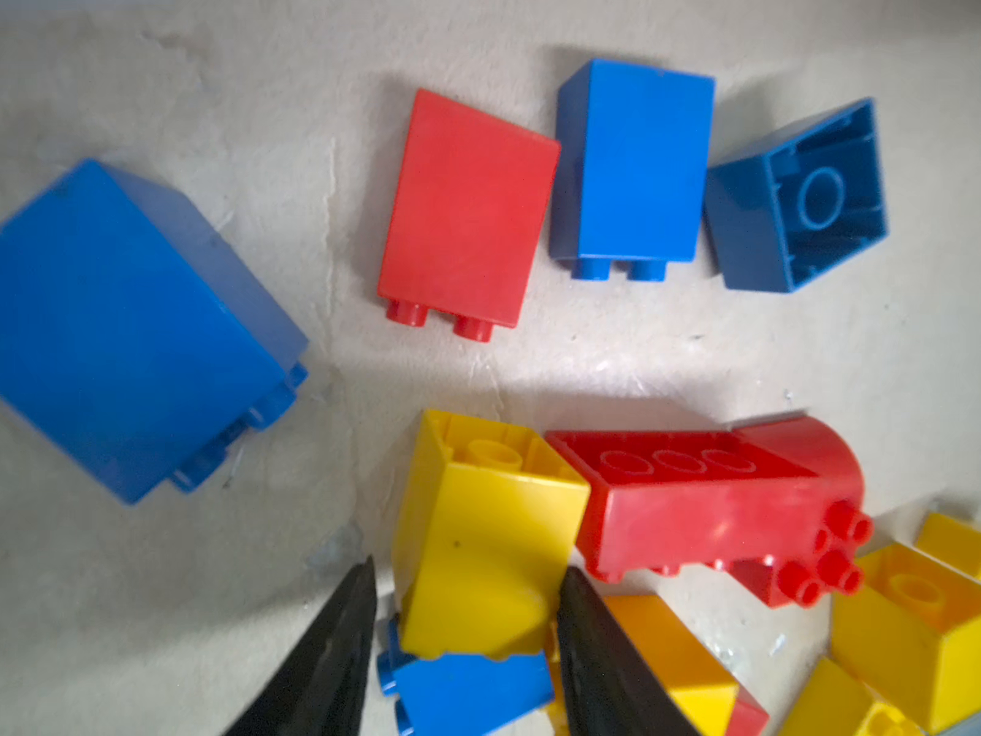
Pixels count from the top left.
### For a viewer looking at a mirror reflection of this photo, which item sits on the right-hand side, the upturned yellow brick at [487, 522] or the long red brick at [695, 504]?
The upturned yellow brick

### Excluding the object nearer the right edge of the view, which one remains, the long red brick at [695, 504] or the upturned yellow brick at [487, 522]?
The upturned yellow brick

